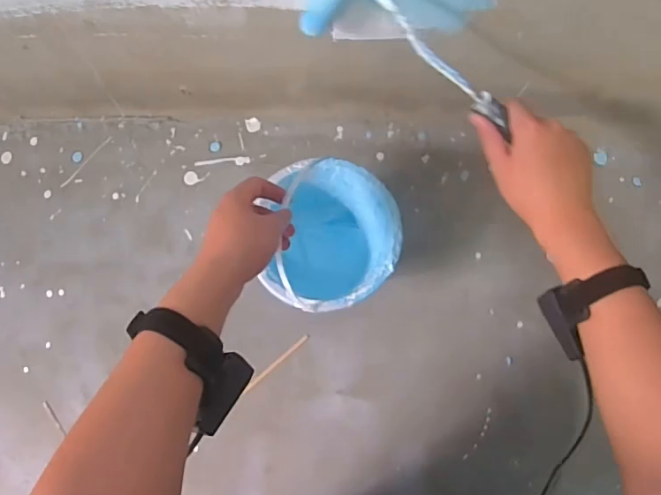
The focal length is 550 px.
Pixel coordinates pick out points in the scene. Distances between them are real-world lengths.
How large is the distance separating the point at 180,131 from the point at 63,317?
32.8 centimetres

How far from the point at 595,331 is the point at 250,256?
0.941ft

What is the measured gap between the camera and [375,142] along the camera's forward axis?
0.79 m

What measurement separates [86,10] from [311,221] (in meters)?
0.40

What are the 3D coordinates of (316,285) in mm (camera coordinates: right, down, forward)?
(-19, 51, 731)

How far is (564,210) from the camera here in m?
0.44

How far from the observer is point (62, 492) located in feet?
0.83

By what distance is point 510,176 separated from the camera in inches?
18.54

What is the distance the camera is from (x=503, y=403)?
2.387ft

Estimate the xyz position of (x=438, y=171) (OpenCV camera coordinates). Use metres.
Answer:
(0.157, -0.111, 0.784)

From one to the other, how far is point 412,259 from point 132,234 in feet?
1.34

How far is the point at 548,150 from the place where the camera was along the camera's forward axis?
1.455ft

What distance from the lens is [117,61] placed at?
61.4cm

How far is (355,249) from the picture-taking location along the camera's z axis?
731 mm

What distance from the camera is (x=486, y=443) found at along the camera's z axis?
71.5 centimetres

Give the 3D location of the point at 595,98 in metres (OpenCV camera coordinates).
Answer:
(0.358, -0.203, 0.657)
